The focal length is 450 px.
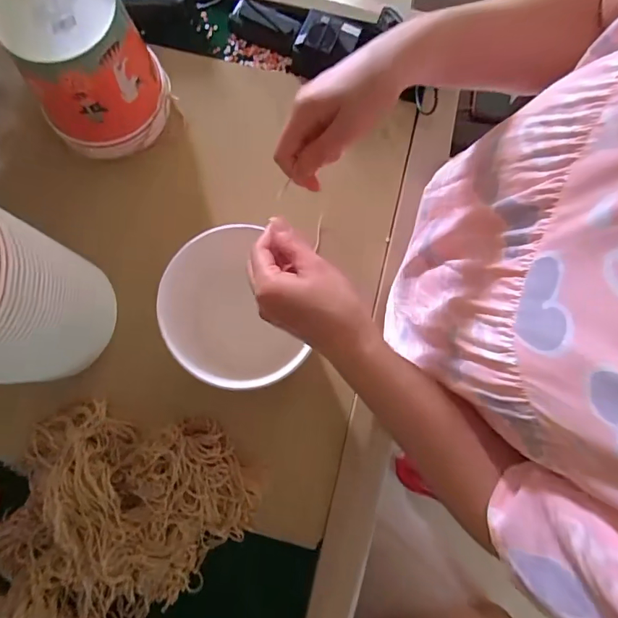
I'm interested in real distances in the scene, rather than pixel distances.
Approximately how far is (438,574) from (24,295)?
1.323m

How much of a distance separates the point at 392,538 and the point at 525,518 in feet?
3.842

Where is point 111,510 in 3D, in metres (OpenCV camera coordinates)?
(-0.211, 0.211, 0.462)

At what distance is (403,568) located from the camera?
4.223 feet

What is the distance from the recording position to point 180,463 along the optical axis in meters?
0.487

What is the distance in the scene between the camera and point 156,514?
47.8 centimetres

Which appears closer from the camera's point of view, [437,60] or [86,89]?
[437,60]

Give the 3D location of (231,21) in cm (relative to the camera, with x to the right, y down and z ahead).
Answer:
(-11.5, -41.9, 63.0)

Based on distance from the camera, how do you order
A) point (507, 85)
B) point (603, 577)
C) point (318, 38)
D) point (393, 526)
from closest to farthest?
point (603, 577) < point (507, 85) < point (318, 38) < point (393, 526)

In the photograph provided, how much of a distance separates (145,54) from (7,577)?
0.634m

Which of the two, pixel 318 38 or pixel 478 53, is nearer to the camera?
pixel 478 53

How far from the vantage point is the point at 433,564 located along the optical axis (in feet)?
4.289

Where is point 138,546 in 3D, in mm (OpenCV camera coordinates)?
(-183, 251, 469)

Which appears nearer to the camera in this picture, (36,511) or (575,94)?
(575,94)

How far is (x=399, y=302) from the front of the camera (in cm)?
53.0

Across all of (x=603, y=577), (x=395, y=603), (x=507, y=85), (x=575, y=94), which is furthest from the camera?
(x=395, y=603)

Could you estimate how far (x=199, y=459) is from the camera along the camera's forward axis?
0.512 m

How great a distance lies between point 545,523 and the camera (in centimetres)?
29.7

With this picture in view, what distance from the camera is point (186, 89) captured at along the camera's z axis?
0.612 m

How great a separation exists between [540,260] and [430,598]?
1248mm

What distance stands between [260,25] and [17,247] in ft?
1.569

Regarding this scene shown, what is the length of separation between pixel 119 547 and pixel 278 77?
62.8cm

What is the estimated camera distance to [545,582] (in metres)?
0.295
